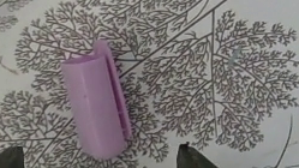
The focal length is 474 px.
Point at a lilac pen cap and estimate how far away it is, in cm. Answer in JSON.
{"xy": [98, 98], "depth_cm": 17.6}
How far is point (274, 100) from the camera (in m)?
0.193
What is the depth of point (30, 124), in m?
0.203
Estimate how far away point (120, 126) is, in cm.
18.2
